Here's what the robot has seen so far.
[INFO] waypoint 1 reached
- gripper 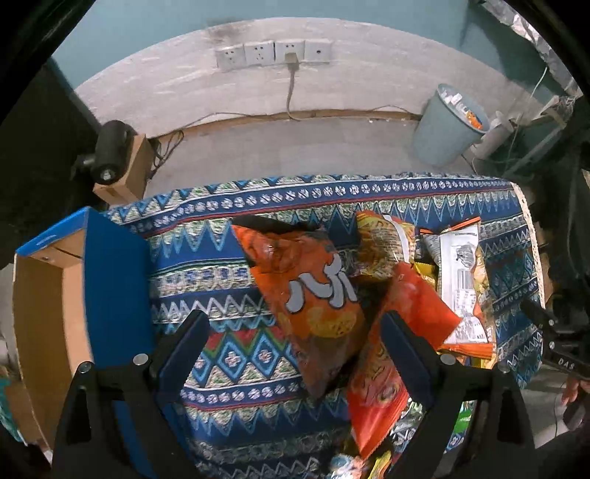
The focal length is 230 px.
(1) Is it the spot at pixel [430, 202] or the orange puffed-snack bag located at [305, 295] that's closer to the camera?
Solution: The orange puffed-snack bag located at [305, 295].
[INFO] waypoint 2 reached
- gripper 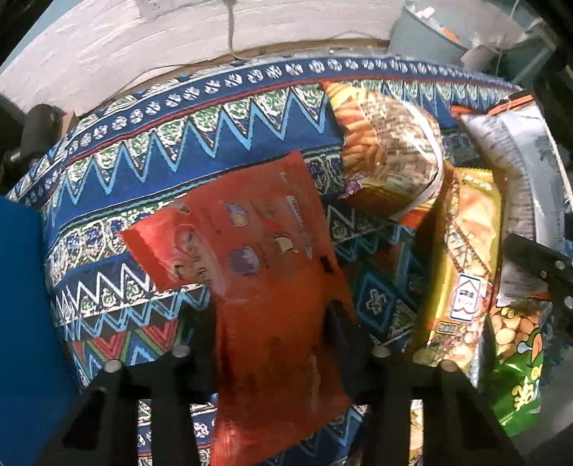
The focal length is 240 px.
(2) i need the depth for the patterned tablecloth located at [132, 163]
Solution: Approx. 0.125 m.
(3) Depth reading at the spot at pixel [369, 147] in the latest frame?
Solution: Approx. 0.117 m.
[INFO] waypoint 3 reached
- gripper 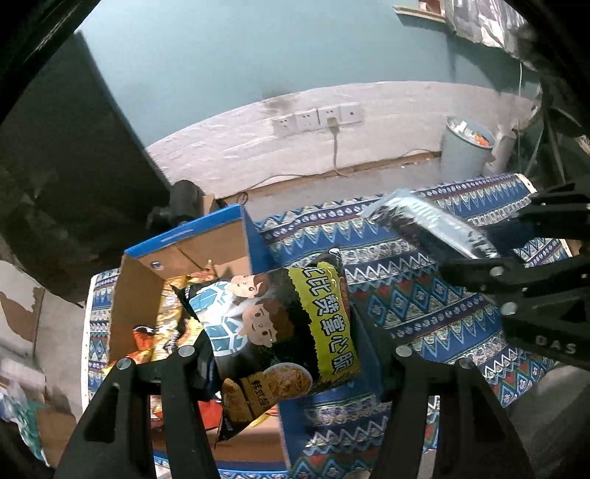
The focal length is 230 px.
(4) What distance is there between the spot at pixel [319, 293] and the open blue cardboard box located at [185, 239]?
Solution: Approx. 0.278 m.
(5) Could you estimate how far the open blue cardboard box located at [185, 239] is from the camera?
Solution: Approx. 0.312 m.
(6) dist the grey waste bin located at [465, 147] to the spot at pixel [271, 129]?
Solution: Approx. 0.745 m.
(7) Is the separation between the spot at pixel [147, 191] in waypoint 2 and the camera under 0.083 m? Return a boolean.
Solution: False
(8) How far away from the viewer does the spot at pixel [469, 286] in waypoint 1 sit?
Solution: Approx. 0.167 m.
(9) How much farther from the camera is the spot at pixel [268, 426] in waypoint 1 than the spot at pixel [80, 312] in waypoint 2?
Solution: 0.087 m.
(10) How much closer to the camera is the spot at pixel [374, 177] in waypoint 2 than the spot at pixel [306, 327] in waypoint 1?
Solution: 0.045 m.
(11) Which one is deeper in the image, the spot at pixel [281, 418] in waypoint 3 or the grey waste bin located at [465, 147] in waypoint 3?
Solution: The grey waste bin located at [465, 147] in waypoint 3.
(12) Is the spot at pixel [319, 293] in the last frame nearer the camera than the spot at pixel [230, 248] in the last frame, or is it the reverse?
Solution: The spot at pixel [319, 293] in the last frame.
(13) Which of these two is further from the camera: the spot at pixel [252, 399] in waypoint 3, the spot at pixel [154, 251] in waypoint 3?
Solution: The spot at pixel [154, 251] in waypoint 3.
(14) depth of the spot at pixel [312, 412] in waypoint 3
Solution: Approx. 0.221 m.
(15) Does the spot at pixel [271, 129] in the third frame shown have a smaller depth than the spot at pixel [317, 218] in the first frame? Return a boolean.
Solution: False
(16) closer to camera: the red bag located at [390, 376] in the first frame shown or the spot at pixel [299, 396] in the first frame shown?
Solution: The red bag located at [390, 376] in the first frame shown.
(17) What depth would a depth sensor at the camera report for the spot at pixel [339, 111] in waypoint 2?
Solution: Approx. 0.114 m.
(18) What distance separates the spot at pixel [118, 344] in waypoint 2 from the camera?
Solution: Approx. 0.101 m.
